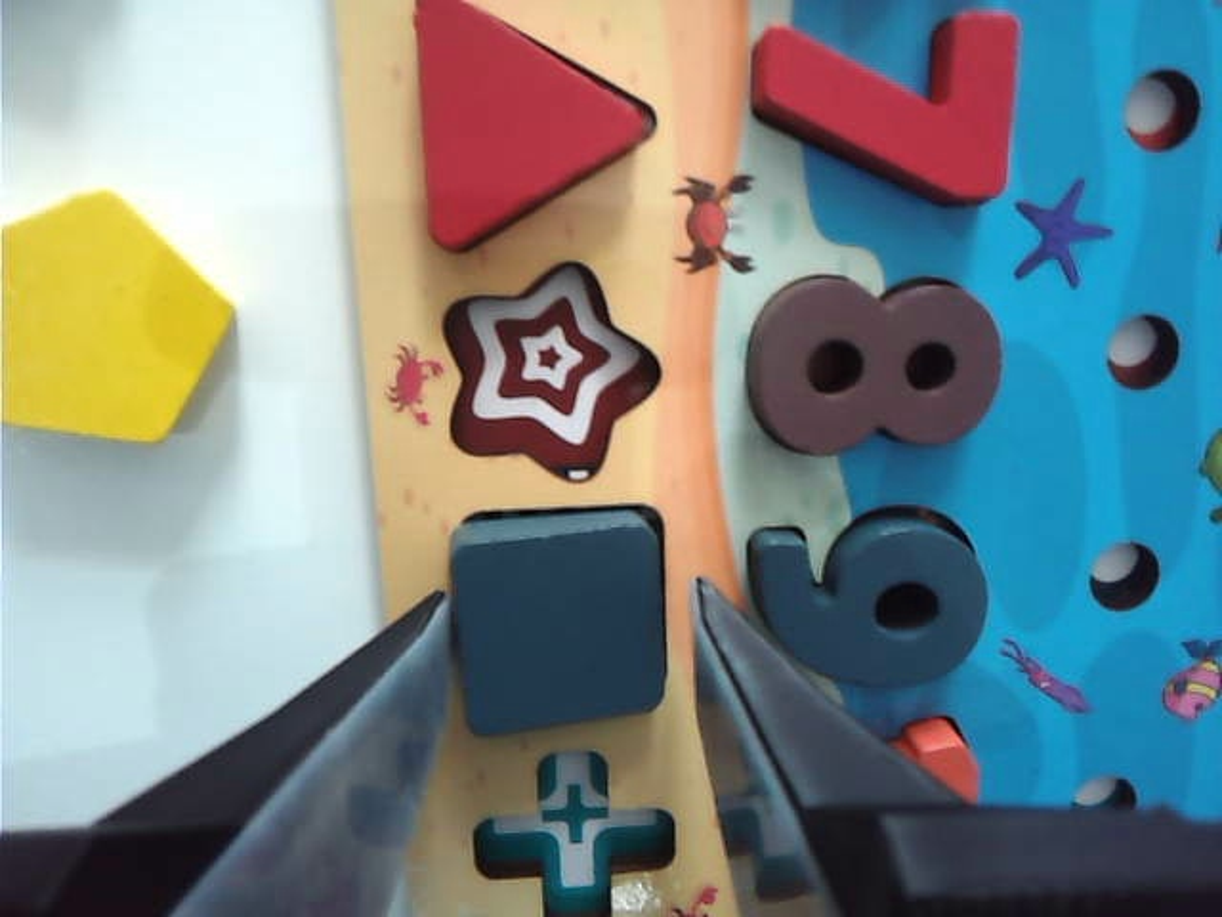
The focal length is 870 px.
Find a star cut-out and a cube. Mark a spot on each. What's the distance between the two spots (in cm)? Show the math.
Star cut-out: at (552, 371), depth ≈ 14.2 cm
Cube: at (560, 618), depth ≈ 12.3 cm
Offset across the image ≈ 3.7 cm
Depth offset = 14.2 - 12.3 = 1.9 cm
Straight-line distance = √(offset across the image² + depth offset²) = √(3.7² + 1.9²) = 4.2 cm
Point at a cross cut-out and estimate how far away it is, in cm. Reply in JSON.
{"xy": [568, 826], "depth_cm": 15.4}
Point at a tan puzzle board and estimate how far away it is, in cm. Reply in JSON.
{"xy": [411, 476], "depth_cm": 14.1}
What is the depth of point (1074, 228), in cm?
14.1
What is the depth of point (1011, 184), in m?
0.139
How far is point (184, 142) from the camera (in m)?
0.132
